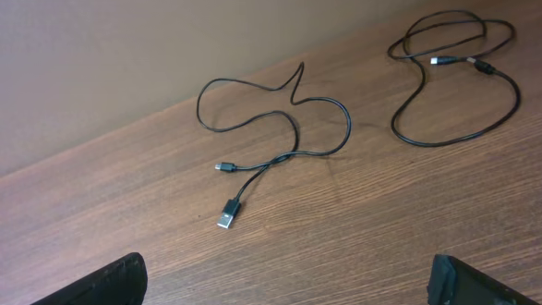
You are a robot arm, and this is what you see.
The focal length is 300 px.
1. I want to know the distance between the gripper fingertips and the plug at 233,205. Tell me briefly.
The straight-line distance between the gripper tips and the plug at 233,205 is 216 mm.
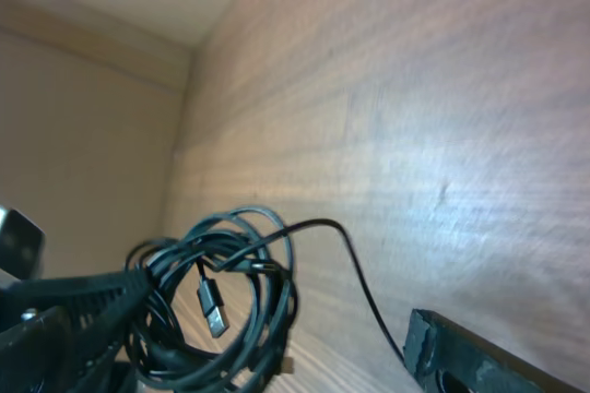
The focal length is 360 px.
2. I want to know the distance between the gripper fingertips and the plug at 208,293. Tell me briefly.
The straight-line distance between the gripper tips and the plug at 208,293 is 98 mm.
